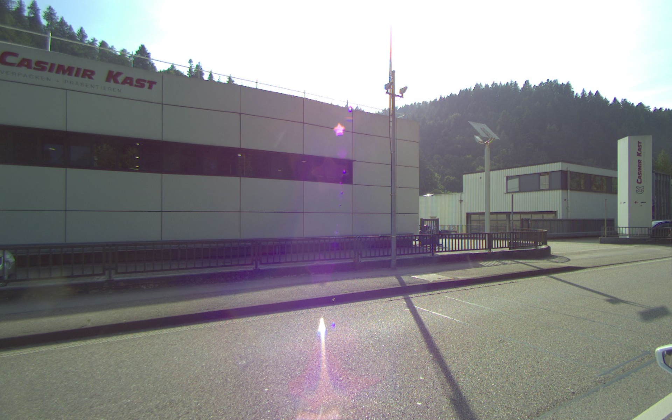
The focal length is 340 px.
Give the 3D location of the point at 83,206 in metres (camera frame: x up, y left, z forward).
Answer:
(0.21, 9.14, 12.34)

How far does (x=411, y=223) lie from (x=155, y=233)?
1339 cm

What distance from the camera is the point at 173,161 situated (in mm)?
14009

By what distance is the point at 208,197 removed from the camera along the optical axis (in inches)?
565

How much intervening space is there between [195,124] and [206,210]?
342 cm

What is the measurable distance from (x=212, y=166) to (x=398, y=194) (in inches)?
405

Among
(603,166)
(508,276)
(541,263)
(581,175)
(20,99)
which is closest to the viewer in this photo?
(508,276)

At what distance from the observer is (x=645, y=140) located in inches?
806

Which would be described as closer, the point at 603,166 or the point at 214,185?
the point at 214,185

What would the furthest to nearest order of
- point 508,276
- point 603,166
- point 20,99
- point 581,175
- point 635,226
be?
point 603,166
point 581,175
point 635,226
point 20,99
point 508,276

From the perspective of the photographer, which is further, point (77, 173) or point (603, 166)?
point (603, 166)

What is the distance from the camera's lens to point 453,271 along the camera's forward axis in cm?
815

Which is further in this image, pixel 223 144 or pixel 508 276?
pixel 223 144

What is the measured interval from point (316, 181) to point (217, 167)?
4.64 meters

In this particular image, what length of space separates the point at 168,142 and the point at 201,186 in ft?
6.87

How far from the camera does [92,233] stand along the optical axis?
41.0 feet

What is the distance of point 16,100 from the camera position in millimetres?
11449

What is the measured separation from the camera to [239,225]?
48.8 ft

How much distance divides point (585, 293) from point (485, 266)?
8.21 feet

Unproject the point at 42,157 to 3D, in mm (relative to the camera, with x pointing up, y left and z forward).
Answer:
(1825, 10227, 11897)

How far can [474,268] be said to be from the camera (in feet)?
27.8

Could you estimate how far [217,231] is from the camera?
1451 cm

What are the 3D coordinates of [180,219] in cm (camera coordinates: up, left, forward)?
(-26, 639, 1390)
